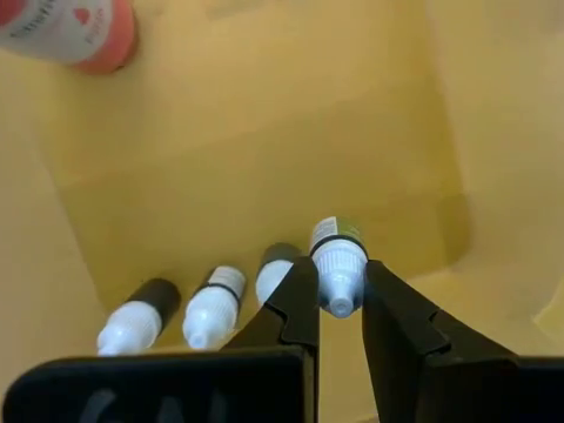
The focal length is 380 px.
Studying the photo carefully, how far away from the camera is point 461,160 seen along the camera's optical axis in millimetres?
156

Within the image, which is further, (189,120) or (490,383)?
(189,120)

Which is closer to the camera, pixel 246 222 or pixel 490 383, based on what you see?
pixel 490 383

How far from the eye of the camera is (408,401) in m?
0.07

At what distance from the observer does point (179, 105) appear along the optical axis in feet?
0.52

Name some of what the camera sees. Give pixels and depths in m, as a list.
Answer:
- small food coloring bottle [337,261]: 0.097 m

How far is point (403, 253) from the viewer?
163 millimetres

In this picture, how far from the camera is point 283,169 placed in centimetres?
16.0

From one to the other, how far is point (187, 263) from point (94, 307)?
0.04 metres

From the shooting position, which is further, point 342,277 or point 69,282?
point 69,282

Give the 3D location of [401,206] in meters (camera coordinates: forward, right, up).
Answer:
(0.160, 0.051, 0.002)

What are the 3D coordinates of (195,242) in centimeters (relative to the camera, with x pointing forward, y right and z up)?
(16.6, -3.6, -1.3)

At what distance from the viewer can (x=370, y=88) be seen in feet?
0.50

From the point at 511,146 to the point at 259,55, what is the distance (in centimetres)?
11.3

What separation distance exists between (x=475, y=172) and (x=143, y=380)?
0.517ft

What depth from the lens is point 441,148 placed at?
15.6 centimetres

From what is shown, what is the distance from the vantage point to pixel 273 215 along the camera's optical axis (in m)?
0.16

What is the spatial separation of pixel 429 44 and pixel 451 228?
0.08m
